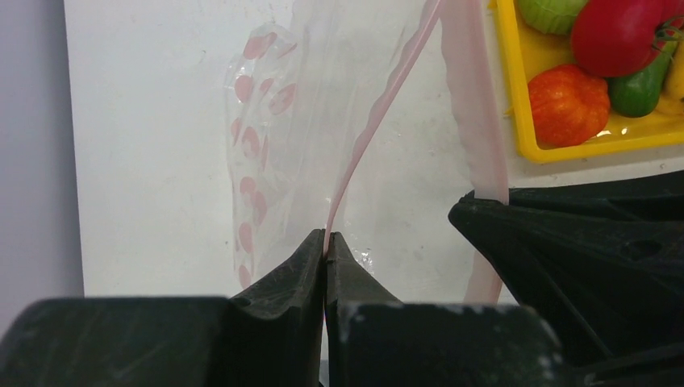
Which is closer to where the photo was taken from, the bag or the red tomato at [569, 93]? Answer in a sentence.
The closer one is the red tomato.

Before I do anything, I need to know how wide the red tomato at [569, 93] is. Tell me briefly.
Probably around 7.4 centimetres.

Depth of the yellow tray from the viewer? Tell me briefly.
Close to 39.0 centimetres.

